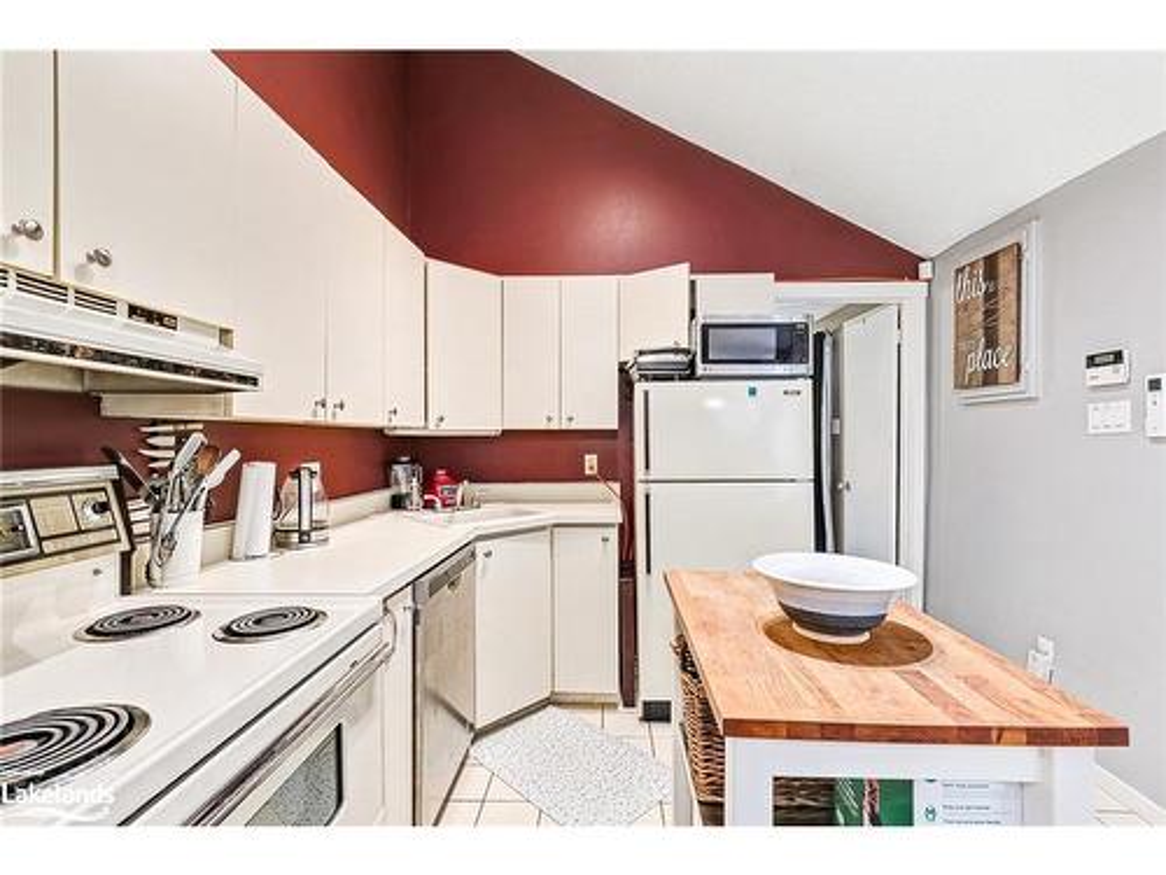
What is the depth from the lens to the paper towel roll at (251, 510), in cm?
182.9
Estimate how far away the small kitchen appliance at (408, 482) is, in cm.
317.0
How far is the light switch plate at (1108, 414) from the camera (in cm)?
201.1
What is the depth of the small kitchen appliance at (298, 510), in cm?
205.7
